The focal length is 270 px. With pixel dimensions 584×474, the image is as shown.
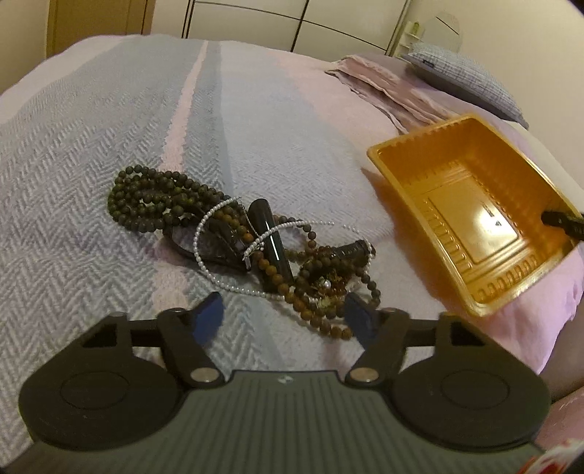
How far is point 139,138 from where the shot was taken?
272mm

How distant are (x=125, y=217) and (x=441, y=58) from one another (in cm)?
81.0

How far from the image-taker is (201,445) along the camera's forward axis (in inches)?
1.49

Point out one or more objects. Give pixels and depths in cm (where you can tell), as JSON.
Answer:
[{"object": "tray", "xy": [409, 190]}, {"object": "striped grey bedspread", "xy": [73, 182], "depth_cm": 18.8}, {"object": "pearl strand", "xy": [195, 249]}]

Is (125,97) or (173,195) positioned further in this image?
(125,97)

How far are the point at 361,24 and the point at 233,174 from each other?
7.497 ft

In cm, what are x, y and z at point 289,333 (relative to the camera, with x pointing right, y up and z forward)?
(0.3, -6.6, 17.1)

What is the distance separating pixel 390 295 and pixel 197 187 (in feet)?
0.649

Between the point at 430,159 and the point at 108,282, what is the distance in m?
0.417

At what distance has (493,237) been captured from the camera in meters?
0.273

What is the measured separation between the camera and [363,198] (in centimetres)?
32.0

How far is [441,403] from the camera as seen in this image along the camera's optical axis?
1.74 inches

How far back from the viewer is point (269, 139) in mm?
373

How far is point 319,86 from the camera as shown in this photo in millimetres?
707

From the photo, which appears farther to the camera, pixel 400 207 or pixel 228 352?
pixel 400 207

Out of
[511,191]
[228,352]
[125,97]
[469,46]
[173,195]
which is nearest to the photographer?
[228,352]

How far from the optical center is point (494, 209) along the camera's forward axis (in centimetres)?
29.2

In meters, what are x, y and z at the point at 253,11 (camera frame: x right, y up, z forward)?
(-0.235, 1.636, 1.482)
